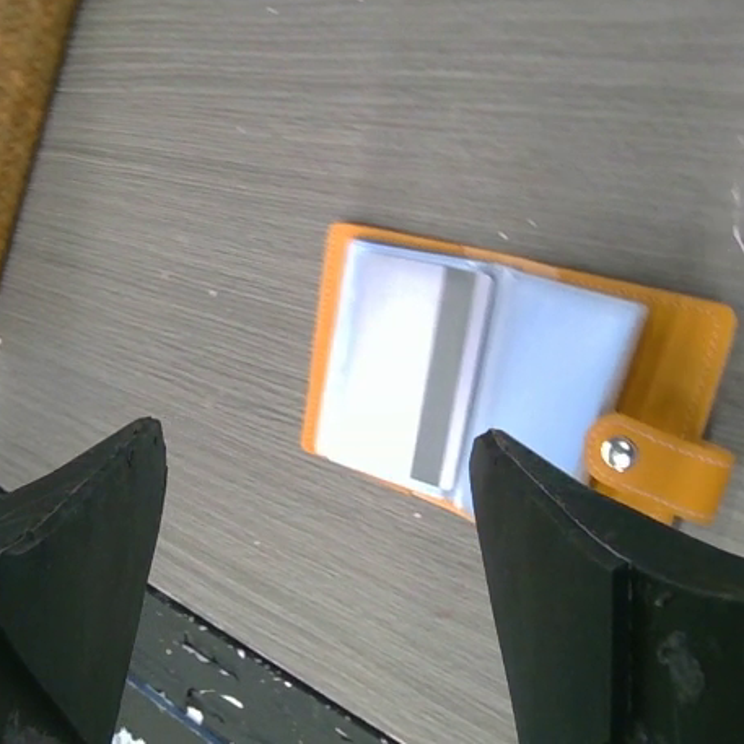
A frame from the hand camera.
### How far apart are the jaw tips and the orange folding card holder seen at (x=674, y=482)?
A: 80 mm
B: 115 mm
B: 115 mm

